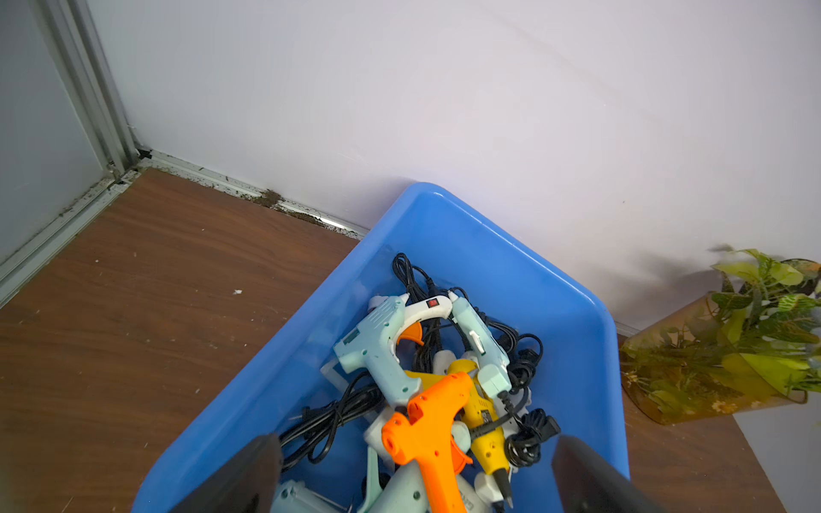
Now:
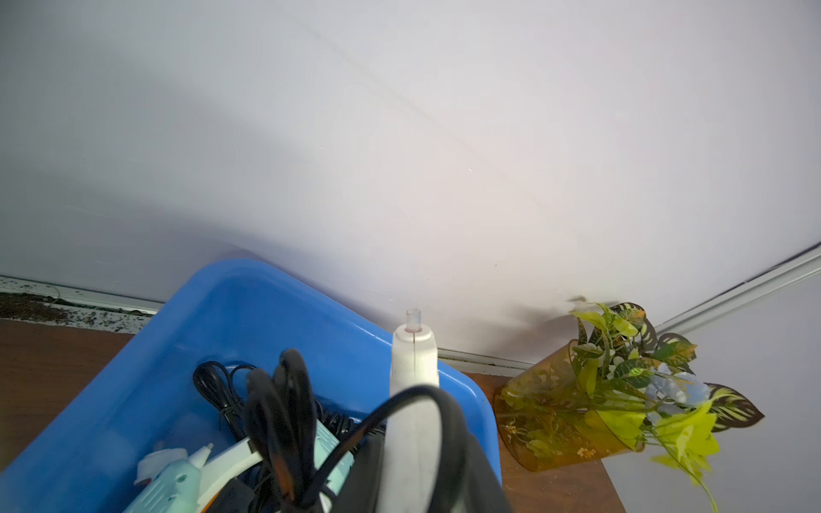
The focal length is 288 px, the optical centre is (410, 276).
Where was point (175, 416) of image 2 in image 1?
[382, 283]
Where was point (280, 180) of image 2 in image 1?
[459, 128]
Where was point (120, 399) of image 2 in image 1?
[386, 235]
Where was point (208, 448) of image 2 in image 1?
[405, 297]
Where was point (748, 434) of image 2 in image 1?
out of view
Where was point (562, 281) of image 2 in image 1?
[701, 226]
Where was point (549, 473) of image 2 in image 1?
[677, 436]
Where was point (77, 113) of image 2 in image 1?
[369, 94]
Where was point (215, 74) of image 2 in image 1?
[441, 60]
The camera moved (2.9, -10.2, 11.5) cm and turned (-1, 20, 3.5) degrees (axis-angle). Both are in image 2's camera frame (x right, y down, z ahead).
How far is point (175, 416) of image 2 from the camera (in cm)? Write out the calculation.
Match in image 1: (382, 283)
Lens distortion: small, but non-square pixels can throw off triangulation
Estimated depth ≈ 24.4 cm
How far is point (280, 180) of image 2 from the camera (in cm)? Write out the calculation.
Match in image 1: (459, 128)
Lens distortion: small, but non-square pixels can throw off triangulation
Estimated depth ≈ 22.3 cm
